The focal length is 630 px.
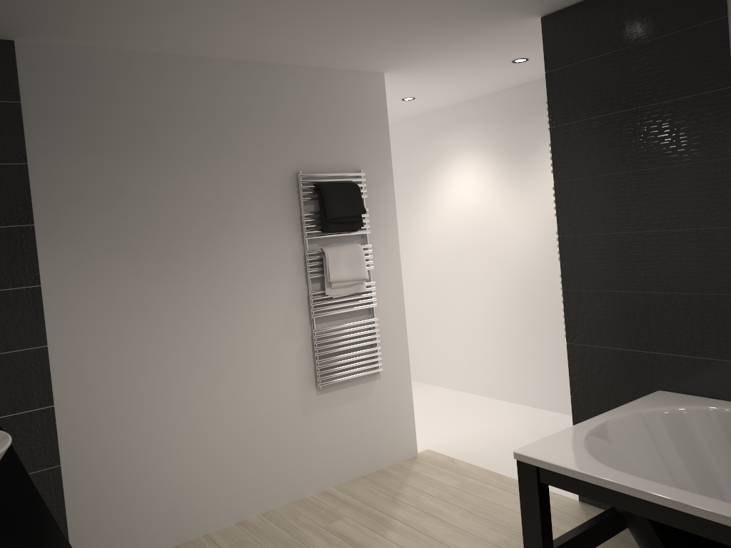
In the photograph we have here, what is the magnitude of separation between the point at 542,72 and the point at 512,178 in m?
0.85

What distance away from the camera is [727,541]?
1724 mm

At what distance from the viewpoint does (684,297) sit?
109 inches

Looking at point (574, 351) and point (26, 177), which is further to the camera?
point (574, 351)

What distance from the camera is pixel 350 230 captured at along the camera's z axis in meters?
3.83

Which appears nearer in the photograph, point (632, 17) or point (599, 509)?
point (632, 17)

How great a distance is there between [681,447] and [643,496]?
0.83 meters

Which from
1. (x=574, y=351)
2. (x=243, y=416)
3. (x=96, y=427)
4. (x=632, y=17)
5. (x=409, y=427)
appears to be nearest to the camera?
(x=632, y=17)

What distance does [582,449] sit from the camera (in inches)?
89.1

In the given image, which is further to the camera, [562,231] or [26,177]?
[562,231]

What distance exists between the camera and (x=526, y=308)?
16.4 ft

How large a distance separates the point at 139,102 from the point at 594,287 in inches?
96.6

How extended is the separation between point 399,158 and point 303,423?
314cm

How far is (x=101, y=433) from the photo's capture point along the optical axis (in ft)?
10.00

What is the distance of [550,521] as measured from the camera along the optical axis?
7.47 ft

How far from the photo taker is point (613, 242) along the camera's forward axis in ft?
9.89

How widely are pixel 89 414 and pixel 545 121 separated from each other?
359 centimetres

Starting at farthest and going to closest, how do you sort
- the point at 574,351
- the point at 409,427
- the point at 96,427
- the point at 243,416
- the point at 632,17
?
the point at 409,427, the point at 243,416, the point at 574,351, the point at 96,427, the point at 632,17

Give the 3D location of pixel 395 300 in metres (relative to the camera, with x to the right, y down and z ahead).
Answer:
(0.20, 0.31, 4.12)

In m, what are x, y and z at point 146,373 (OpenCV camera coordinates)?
(-1.10, 0.60, 3.18)

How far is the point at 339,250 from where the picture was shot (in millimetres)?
3784

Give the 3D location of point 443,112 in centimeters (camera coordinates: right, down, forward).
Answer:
(69, -124, 555)

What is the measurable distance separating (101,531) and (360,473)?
152 centimetres
